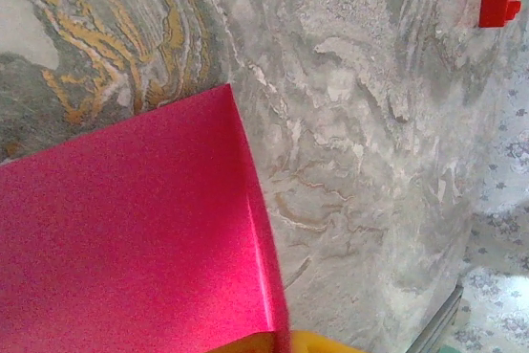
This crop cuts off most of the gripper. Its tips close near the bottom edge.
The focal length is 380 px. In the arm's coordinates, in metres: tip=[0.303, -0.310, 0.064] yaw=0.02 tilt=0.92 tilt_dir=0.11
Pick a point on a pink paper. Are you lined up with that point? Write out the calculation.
Pink paper: pixel (121, 260)
Spot straight below the gripper: (171, 291)
Error right in the picture ≈ -0.015 m
Error up in the picture ≈ 0.016 m
Picture right, in the arm's axes = (cos(yaw), sin(yaw)) = (cos(0.02), sin(0.02)) = (1.000, 0.020)
Picture up, in the arm's axes = (-sin(yaw), cos(yaw)) = (-0.020, 1.000)
Move = error right · picture right + error up · picture up = -0.015 · (1.000, 0.020) + 0.016 · (-0.020, 1.000) = (-0.015, 0.016) m
New position = tip + move = (0.303, -0.310) + (-0.015, 0.016) = (0.288, -0.294) m
Length of the move = √((-0.015)² + 0.016²) = 0.022 m
Lined up (within 0.02 m)? 0.022 ≥ 0.02, so no
